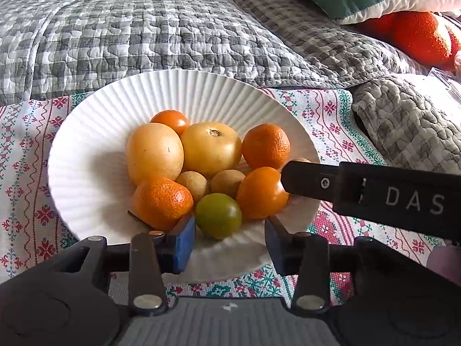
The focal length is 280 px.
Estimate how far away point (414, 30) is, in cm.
41.3
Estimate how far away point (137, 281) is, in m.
0.069
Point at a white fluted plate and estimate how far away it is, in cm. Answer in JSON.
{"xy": [90, 171], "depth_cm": 18.9}
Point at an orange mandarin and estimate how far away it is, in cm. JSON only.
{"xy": [162, 201], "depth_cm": 15.9}
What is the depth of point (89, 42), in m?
0.275
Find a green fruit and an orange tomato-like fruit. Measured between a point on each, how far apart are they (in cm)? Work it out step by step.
Green fruit: pixel (218, 216), depth: about 16.3 cm
Orange tomato-like fruit: pixel (261, 192), depth: about 17.7 cm
Gap across the image: about 3.0 cm
Depth gap = 17.7 - 16.3 = 1.4 cm
Distance = sqrt(gap across the image^2 + depth gap^2) = sqrt(3.0^2 + 1.4^2) = 3.3 cm
